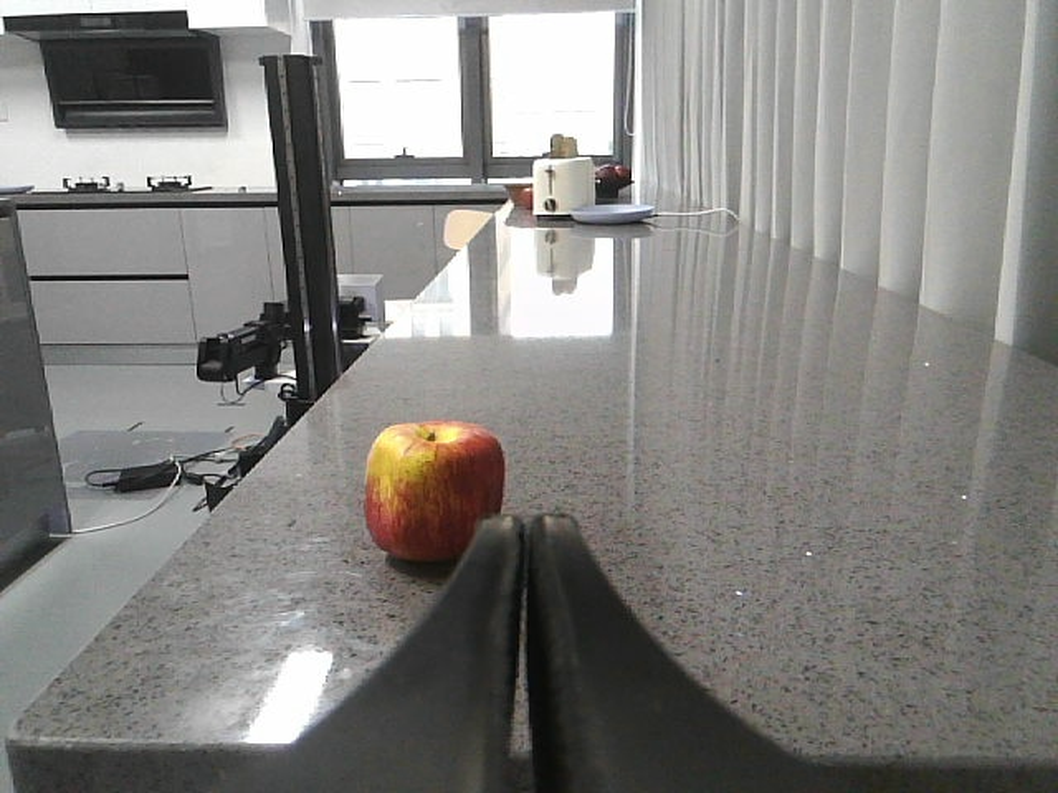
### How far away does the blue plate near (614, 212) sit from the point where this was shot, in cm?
About 218.2cm.

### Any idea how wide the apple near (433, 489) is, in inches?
roughly 2.7in

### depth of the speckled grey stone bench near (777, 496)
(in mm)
About 493mm from the camera.

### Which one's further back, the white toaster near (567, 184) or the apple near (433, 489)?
The more distant is the white toaster.

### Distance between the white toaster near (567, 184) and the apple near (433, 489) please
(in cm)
Estimated: 203.8cm.

